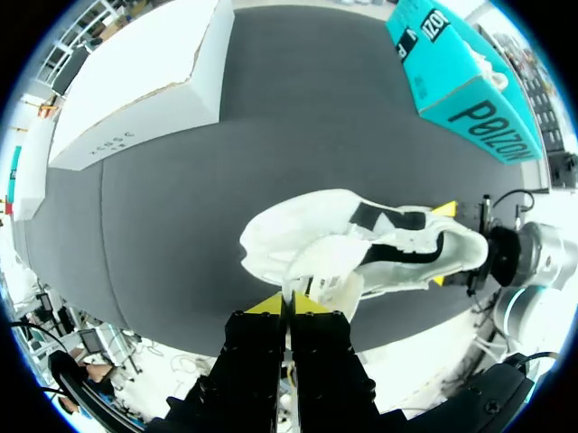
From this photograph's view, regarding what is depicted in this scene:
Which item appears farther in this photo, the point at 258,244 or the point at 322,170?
the point at 322,170

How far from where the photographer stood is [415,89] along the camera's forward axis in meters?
0.212

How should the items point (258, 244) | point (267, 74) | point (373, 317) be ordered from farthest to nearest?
point (373, 317)
point (267, 74)
point (258, 244)

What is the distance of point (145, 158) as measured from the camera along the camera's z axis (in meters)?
0.217

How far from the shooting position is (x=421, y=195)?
24.0 cm

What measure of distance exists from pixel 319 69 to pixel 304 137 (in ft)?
0.419

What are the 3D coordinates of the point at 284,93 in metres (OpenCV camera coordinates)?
(-0.008, -0.178, 0.221)

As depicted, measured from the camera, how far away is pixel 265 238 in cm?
19.6

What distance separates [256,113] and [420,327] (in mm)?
456

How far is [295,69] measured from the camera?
218 mm

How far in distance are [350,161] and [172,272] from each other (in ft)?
0.961

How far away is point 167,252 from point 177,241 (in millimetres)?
26

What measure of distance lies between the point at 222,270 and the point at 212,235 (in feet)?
0.155

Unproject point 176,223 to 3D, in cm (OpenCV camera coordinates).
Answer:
(-15.6, 0.2, 22.8)

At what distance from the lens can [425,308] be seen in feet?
0.846

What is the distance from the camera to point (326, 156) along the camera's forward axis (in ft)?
0.755

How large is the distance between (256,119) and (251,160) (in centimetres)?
5.8

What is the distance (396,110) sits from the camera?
229 millimetres

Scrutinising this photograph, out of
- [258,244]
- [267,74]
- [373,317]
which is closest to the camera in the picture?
[258,244]

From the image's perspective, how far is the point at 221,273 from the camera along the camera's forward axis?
0.236 m

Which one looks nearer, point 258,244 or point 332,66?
point 258,244

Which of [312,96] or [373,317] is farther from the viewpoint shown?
[373,317]

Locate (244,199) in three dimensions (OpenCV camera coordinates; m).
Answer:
(-0.057, -0.027, 0.230)
